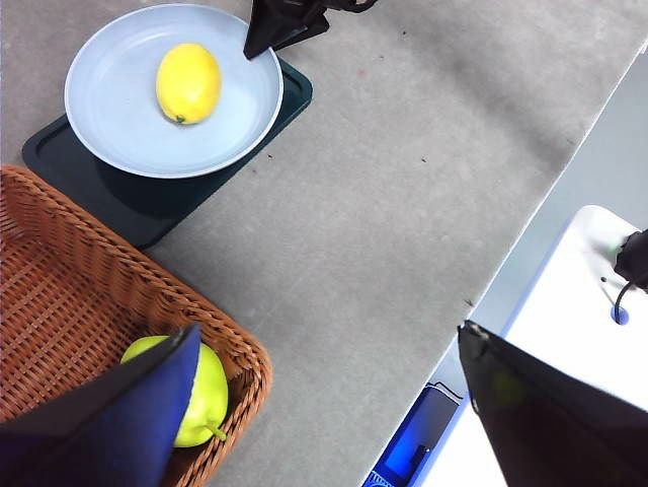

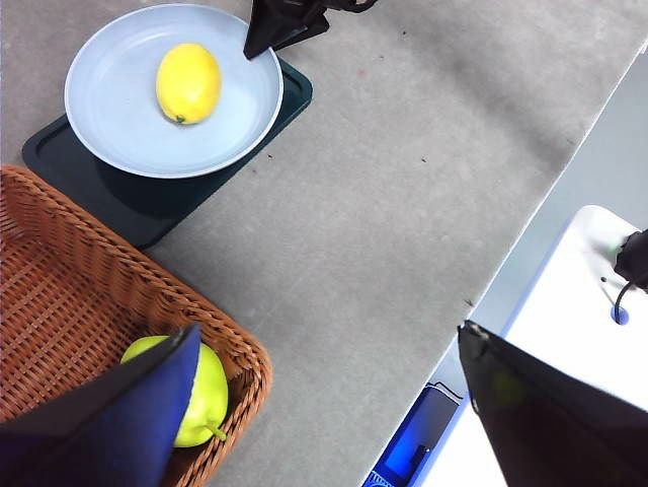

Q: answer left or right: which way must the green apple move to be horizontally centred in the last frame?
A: Right.
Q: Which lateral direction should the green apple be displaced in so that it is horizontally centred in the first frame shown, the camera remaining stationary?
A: Right.
